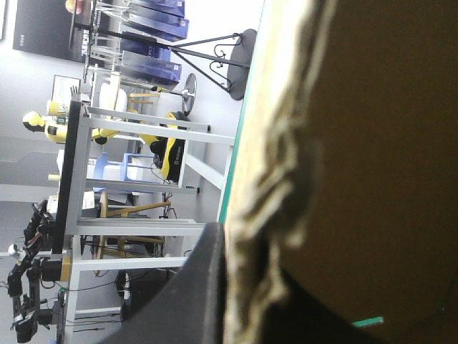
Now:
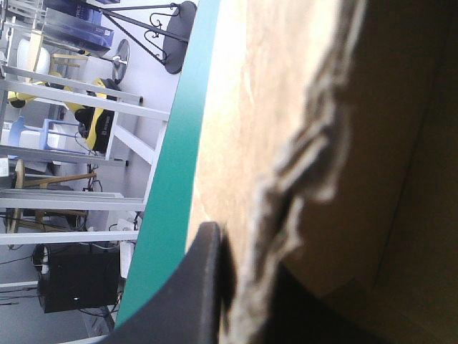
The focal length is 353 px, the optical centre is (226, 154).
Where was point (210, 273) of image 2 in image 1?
on the gripper
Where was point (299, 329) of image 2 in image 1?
on the gripper
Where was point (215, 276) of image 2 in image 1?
on the gripper
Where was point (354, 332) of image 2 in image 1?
on the gripper
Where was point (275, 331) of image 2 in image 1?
on the gripper
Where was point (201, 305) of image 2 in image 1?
on the gripper
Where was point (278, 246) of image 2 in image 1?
moved
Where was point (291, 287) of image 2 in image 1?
on the gripper
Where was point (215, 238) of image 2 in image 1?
on the gripper
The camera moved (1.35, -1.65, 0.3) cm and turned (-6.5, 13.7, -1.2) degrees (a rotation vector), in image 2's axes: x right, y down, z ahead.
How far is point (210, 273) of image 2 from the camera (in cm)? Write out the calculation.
Match in image 1: it moves with the camera, so can't triangulate
Estimated depth ≈ 8.4 cm
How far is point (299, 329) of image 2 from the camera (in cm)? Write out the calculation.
Match in image 1: it moves with the camera, so can't triangulate
Estimated depth ≈ 6.1 cm
